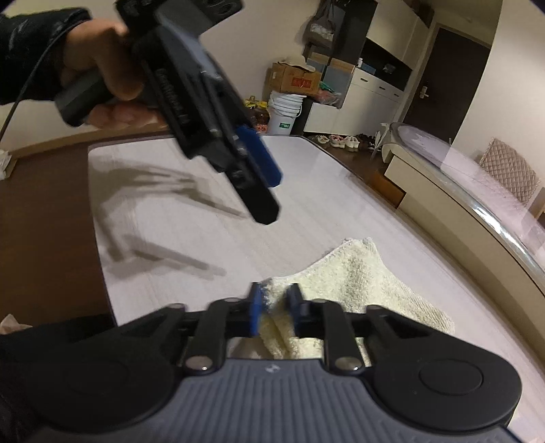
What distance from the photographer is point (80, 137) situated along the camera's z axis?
1.455m

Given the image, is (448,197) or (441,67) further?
(441,67)

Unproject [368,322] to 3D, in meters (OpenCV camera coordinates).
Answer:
(0.033, 0.033, 0.080)

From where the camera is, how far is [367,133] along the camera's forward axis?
290.3cm

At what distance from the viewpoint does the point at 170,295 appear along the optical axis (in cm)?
17.3

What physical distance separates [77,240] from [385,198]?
3.911ft

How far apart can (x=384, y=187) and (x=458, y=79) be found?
328.2 centimetres

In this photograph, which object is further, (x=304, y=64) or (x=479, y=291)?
(x=304, y=64)

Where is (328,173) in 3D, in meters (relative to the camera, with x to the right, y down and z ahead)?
(0.094, -0.092, 0.415)

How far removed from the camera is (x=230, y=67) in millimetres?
1784

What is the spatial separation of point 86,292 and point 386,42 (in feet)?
10.631

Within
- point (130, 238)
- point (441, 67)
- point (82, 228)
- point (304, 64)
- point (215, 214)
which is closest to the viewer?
point (130, 238)

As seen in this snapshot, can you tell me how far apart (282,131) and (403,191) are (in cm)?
206.8

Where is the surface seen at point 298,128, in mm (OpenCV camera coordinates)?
(245, -980, 2350)

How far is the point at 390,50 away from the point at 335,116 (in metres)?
1.109

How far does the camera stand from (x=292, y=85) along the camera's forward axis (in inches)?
76.52

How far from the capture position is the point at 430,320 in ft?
0.611

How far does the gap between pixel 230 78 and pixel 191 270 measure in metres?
2.138

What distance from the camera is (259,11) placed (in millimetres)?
1508

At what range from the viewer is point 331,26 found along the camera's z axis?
1825 millimetres

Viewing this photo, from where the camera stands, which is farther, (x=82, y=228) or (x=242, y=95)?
(x=242, y=95)

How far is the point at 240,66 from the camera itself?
1.824m

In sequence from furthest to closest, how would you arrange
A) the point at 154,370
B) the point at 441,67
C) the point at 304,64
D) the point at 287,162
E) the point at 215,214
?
1. the point at 441,67
2. the point at 304,64
3. the point at 287,162
4. the point at 215,214
5. the point at 154,370
